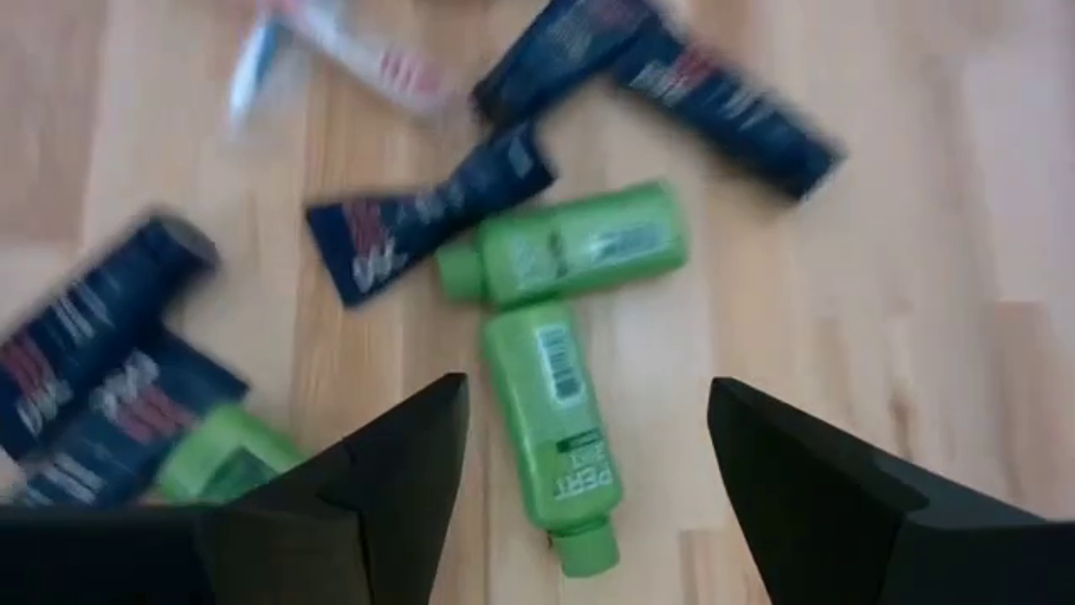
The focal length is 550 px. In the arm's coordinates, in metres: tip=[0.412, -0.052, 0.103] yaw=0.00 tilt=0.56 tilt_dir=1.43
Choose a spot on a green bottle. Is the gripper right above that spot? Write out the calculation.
Green bottle: at (568, 476)
Spot straight below the gripper: (547, 404)
Error right in the picture ≈ 0.008 m
Error up in the picture ≈ -0.025 m
Picture right, in the arm's axes = (cos(yaw), sin(yaw)) = (cos(0.00), sin(0.00)) = (1.000, 0.000)
Picture up, in the arm's axes = (-sin(yaw), cos(yaw)) = (0.000, 1.000)
Move = error right × picture right + error up × picture up = 0.008 × (1.000, 0.000) + (-0.025) × (0.000, 1.000) = (0.008, -0.025) m
New position = tip + move = (0.412, -0.052) + (0.008, -0.025) = (0.420, -0.077) m
Distance to move = √(0.008² + (-0.025)²) = 0.026 m
Lined up (within 0.02 m)? 0.026 ≥ 0.02, so no
